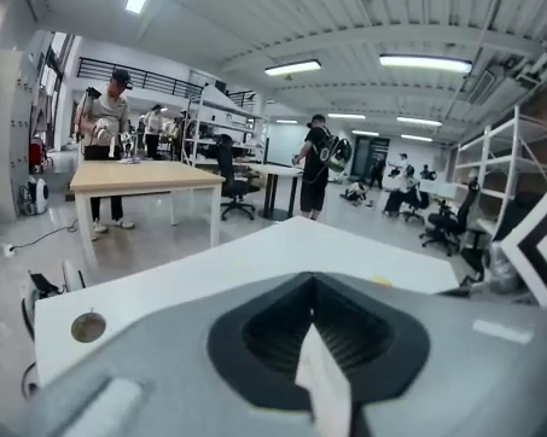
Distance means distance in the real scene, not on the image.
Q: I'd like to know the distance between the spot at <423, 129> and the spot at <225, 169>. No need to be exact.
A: approx. 4.7 m
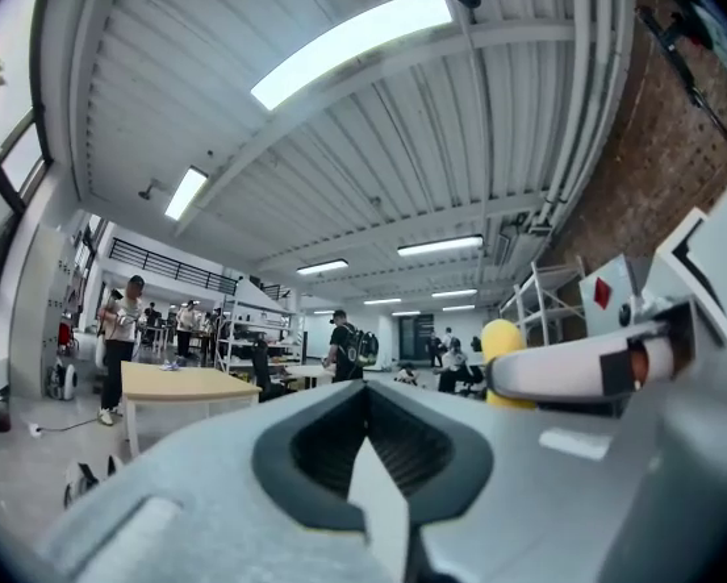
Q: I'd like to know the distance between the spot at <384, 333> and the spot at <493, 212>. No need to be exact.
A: approx. 3.8 m
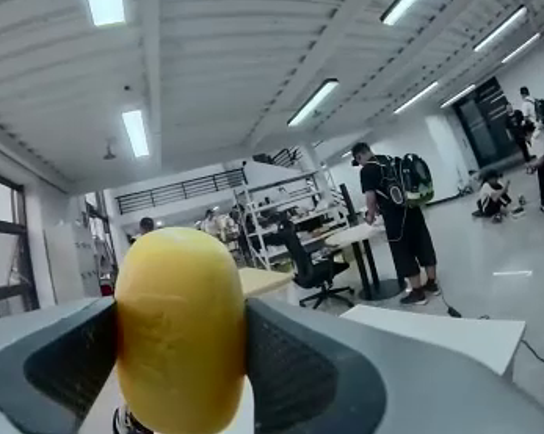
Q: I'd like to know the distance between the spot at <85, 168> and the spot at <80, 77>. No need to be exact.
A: approx. 2.1 m
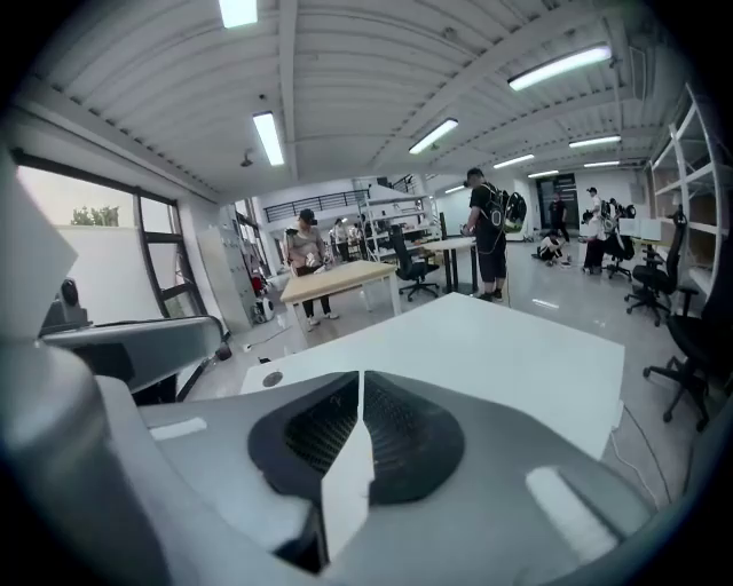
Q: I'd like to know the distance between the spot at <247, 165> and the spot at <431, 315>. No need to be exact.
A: approx. 2.7 m
